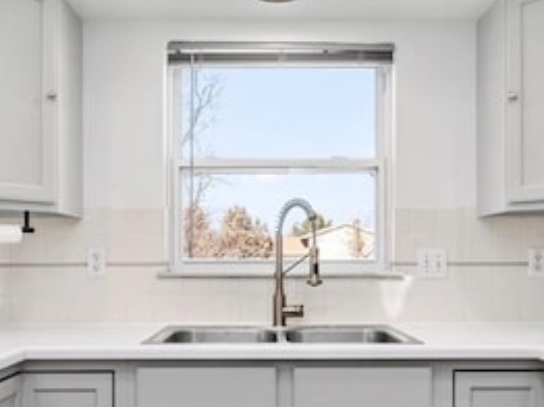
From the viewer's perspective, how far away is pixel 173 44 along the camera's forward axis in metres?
2.64

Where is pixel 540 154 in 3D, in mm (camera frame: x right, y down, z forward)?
(899, -156, 2191)

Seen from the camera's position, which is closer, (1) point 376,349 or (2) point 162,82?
(1) point 376,349

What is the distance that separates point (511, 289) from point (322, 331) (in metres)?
0.78

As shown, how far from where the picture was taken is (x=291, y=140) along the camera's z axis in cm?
267

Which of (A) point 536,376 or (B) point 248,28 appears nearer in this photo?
(A) point 536,376

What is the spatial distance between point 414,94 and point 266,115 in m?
0.59

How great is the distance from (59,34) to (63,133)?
33cm

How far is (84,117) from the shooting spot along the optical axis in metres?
2.59

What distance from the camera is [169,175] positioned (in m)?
2.64

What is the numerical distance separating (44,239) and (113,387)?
2.92ft

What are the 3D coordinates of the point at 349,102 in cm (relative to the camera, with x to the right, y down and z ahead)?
(32, -40, 270)

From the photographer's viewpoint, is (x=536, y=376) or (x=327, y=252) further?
(x=327, y=252)

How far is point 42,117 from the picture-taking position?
7.34ft

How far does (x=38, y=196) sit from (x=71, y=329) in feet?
1.67

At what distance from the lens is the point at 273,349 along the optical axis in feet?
6.04

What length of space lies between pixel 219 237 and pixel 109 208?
445 mm

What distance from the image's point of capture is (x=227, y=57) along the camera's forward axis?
268 cm

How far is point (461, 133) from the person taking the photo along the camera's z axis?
261 centimetres

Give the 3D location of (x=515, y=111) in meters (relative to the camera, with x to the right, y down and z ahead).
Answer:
(0.84, -0.31, 2.27)

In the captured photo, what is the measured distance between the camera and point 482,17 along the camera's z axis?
2.55 meters
